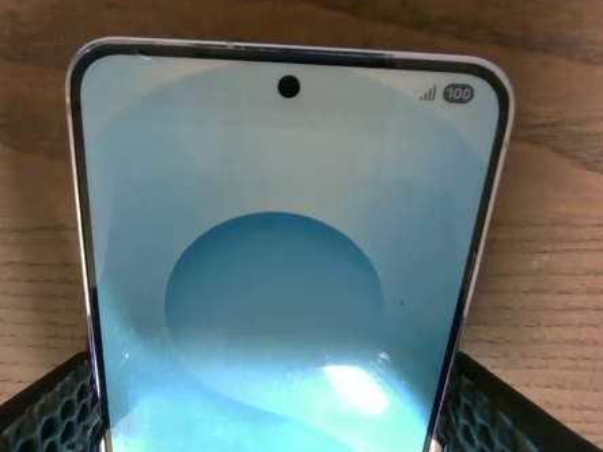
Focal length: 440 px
Camera-to-pixel (353, 356) range (cm)? No need to be exact. Answer in a sentence.
Answer: Relative to the camera, pixel (353, 356) sits at a depth of 9 centimeters.
From this vantage point, how far off is pixel (232, 378) (cm)? No need to be exact. Answer in a sentence.
Answer: The estimated depth of pixel (232, 378) from the camera is 9 centimeters.
If I'm looking through this camera, how far away is pixel (444, 255) (cm)? No need to be exact. Answer in a sentence.
Answer: Measured from the camera, pixel (444, 255) is 8 centimeters away.
